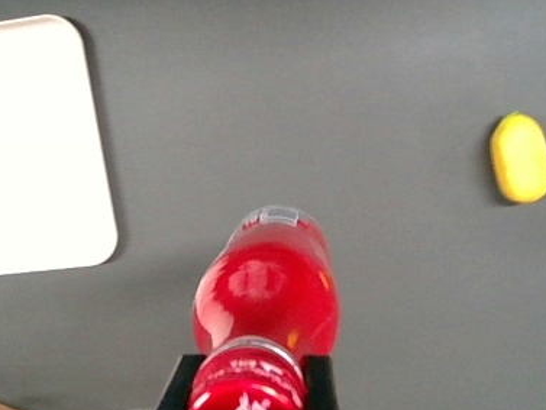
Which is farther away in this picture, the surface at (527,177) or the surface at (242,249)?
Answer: surface at (527,177)
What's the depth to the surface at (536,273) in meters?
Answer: 0.582
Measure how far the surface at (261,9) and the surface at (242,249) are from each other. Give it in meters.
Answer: 0.425
